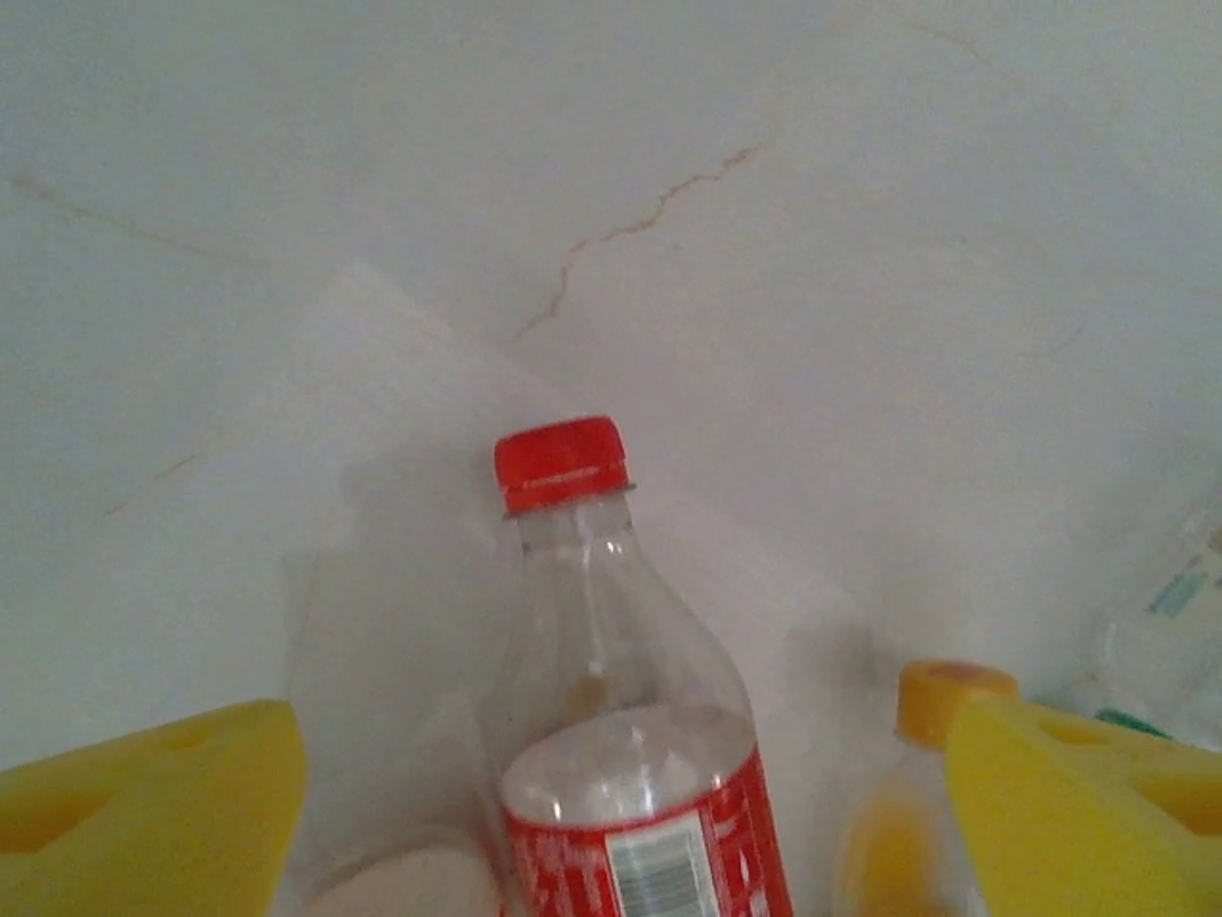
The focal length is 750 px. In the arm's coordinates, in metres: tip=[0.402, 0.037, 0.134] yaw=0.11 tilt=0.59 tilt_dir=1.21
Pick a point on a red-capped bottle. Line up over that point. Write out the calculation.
Red-capped bottle: pixel (621, 765)
Where the gripper would land: (500, 616)
Gap right in the image ~ 0.018 m
Gap up in the image ~ -0.026 m
Image right, in the arm's axes = (cos(yaw), sin(yaw)) = (cos(0.11), sin(0.11)) = (0.994, 0.110)
Image up, in the arm's axes = (-sin(yaw), cos(yaw)) = (-0.110, 0.994)
Move = gap right * image right + gap up * image up = 0.018 * (0.994, 0.110) + (-0.026) * (-0.110, 0.994) = (0.021, -0.024) m
New position = tip + move = (0.402, 0.037) + (0.021, -0.024) = (0.423, 0.013) m
Distance to move = sqrt(0.021**2 + (-0.024)**2) = 0.032 m
Lined up already (within 0.02 m)? 0.032 >= 0.02, so no
